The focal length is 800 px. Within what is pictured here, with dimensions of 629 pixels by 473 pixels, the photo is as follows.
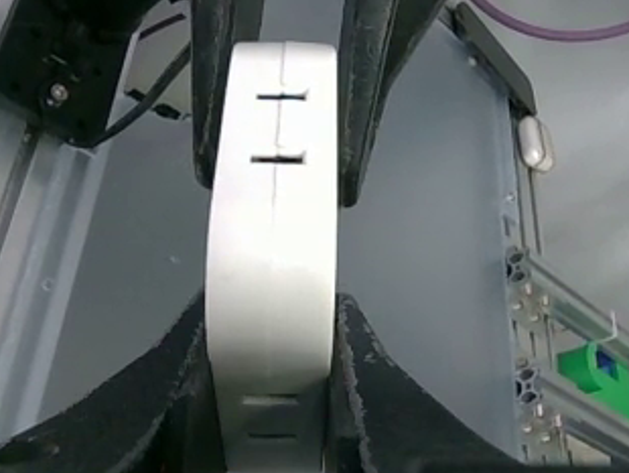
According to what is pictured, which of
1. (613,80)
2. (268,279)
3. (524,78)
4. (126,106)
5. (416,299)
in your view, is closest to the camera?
(268,279)

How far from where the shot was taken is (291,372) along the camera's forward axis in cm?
10.7

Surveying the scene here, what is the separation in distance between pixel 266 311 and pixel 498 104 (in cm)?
82.4

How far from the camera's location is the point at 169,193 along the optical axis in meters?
0.482

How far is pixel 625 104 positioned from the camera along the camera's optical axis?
108.4 centimetres

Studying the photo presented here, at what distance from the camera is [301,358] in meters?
0.106

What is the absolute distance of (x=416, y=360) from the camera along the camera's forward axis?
0.610 meters

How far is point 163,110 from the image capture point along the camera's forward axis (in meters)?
0.499

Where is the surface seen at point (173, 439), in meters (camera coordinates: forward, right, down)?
(0.082, -0.014, 0.021)

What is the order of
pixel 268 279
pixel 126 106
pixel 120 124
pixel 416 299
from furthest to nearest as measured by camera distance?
pixel 416 299 → pixel 126 106 → pixel 120 124 → pixel 268 279

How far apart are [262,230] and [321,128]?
20 millimetres

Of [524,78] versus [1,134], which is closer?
[1,134]

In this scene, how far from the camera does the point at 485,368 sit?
0.676 meters

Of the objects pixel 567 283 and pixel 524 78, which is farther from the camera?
pixel 524 78

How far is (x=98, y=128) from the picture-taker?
1.467 feet

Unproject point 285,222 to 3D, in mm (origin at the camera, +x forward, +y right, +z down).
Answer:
(106, -4, -2)

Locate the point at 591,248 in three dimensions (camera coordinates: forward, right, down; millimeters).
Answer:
(1341, 469, 20)

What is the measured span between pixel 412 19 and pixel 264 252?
0.077m

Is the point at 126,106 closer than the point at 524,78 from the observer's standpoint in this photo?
Yes

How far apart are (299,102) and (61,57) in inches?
14.31

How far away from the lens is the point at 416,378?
1.975ft

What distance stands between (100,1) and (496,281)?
451mm

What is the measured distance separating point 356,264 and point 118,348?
22.4cm
